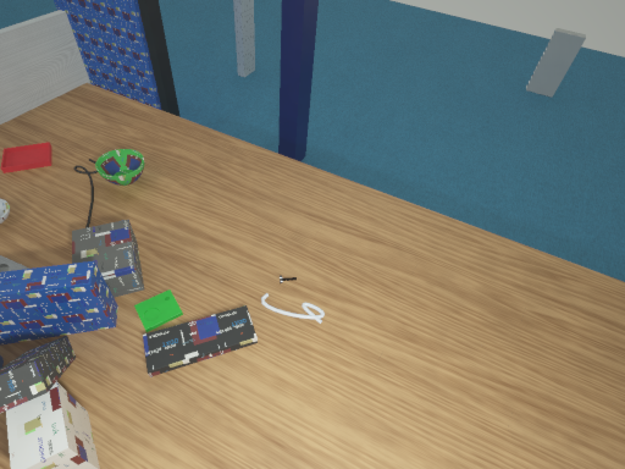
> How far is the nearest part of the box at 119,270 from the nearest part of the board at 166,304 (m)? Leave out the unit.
0.027
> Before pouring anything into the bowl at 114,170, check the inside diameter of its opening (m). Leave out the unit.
0.091
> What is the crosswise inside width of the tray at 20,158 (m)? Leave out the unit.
0.070
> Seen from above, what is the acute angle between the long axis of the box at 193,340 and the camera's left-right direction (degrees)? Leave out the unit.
22
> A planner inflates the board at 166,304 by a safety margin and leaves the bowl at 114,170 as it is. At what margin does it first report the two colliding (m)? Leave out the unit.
0.291
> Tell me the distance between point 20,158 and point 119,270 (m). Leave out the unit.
0.488
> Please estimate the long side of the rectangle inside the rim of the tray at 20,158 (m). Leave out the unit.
0.086
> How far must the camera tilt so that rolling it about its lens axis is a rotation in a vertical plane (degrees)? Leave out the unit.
47
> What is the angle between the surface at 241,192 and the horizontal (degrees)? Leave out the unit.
0
